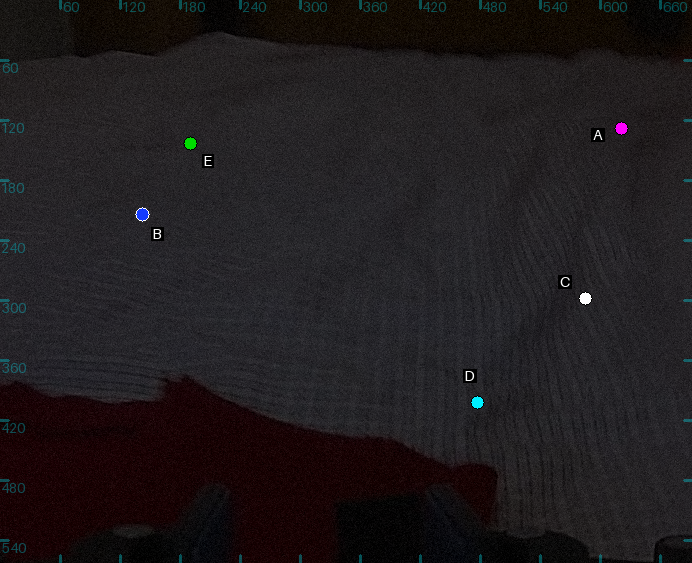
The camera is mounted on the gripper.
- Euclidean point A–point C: 50.6 centimetres
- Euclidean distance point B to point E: 21.5 centimetres
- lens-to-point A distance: 90.1 centimetres
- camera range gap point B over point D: 25.3 centimetres
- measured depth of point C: 48.9 centimetres
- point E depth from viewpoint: 83.2 centimetres
